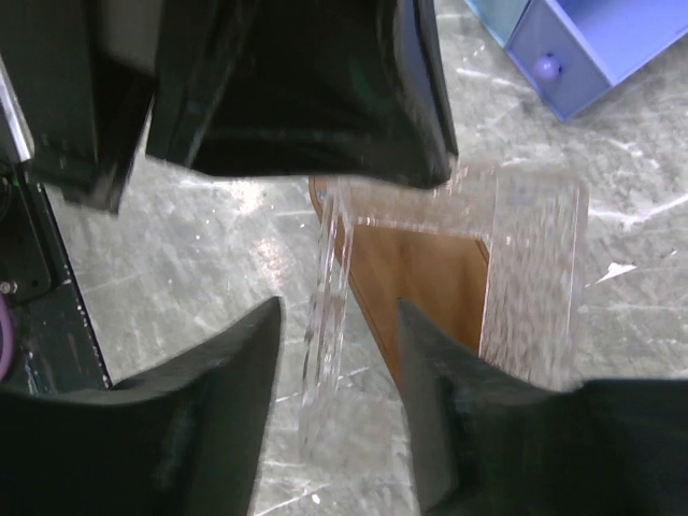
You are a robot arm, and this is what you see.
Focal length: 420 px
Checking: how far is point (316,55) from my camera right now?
Around 0.084 m.
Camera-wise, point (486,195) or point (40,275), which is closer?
Point (486,195).
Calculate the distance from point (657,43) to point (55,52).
Around 0.395 m.
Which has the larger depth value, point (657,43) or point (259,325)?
Point (657,43).
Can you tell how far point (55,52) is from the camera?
Around 0.060 m.
